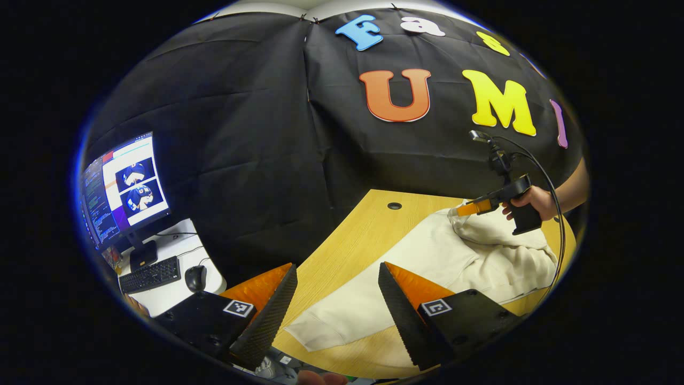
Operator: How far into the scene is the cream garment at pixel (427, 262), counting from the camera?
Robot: About 30.1cm.
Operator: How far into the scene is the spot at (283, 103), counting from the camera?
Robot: About 59.4cm.
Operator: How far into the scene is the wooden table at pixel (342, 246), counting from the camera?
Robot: About 40.4cm.
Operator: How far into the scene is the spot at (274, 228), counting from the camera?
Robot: About 73.1cm.
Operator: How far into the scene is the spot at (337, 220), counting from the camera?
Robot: About 91.2cm.
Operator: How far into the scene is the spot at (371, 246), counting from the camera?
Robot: About 39.2cm.
